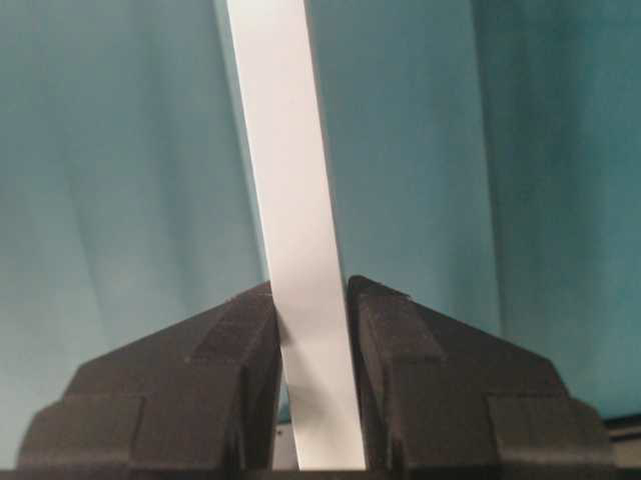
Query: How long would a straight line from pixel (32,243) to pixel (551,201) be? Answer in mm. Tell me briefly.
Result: I get 423 millimeters.
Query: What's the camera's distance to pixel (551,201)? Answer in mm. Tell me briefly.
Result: Maybe 520 millimeters.
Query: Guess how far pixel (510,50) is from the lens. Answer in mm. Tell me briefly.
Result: Roughly 496 millimeters from the viewpoint.
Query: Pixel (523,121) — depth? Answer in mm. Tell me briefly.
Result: About 507 millimeters.
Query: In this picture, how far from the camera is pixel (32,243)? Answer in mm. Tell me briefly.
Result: Estimated at 535 millimeters.
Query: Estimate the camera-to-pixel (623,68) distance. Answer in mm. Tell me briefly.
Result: It's roughly 497 millimeters from the lens.
